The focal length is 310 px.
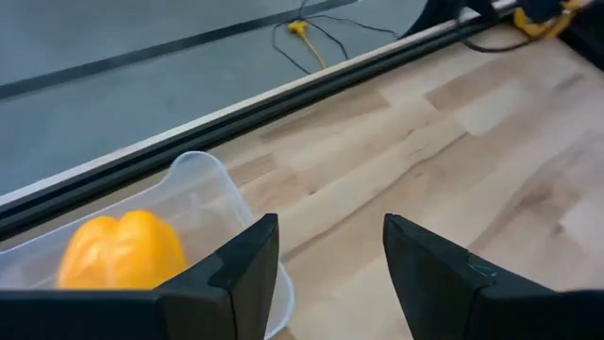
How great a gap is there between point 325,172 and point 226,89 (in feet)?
4.07

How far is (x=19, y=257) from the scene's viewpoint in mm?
250

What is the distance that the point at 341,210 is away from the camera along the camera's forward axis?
31.4 centimetres

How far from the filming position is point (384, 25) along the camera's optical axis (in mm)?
1835

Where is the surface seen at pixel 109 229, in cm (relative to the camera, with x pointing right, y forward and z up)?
(-13.4, 20.9, -3.8)

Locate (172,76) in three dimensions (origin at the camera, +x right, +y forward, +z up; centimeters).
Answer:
(-62.5, 143.6, 45.9)

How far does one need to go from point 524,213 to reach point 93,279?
0.41 metres

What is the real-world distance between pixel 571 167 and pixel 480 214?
16.9 centimetres

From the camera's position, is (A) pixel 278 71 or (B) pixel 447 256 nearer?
(B) pixel 447 256

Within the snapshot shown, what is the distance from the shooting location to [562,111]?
43.9 cm

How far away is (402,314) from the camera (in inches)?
10.85

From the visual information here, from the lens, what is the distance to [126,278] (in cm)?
18.8

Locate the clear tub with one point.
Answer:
(204, 204)

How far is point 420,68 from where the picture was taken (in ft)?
1.42

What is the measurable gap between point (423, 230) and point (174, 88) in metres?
1.51

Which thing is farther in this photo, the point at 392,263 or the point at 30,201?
the point at 30,201

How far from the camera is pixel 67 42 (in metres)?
1.45

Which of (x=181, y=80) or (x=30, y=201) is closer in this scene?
(x=30, y=201)
